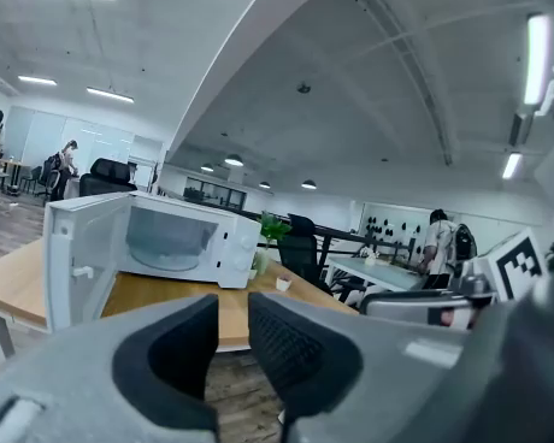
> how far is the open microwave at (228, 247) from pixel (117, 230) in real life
~33.4 cm
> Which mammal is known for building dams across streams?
The beaver
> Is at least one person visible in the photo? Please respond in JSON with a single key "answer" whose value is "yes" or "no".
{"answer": "yes"}
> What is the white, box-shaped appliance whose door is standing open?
A microwave oven
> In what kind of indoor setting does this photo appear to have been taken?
An office or laboratory workspace
